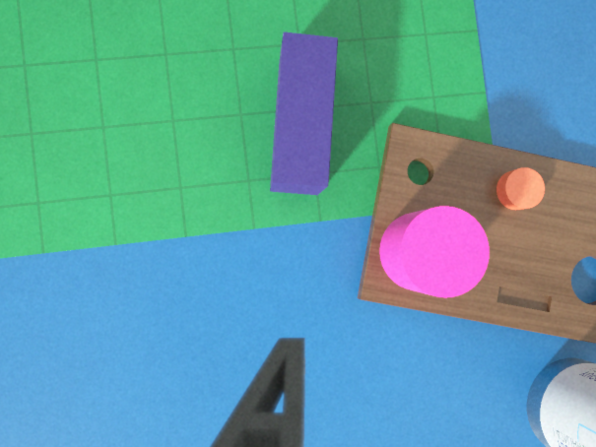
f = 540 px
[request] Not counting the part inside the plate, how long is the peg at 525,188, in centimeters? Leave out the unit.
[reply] 1.1
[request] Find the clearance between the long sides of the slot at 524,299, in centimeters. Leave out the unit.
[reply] 0.9
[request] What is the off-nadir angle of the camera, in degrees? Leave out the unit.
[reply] 5
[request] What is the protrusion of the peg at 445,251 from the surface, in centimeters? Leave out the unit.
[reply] 4.3
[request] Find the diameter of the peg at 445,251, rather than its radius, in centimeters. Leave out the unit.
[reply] 4.3
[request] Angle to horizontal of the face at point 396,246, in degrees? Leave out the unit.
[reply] 89
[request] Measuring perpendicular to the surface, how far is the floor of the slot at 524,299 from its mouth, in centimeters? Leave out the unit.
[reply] 0.3
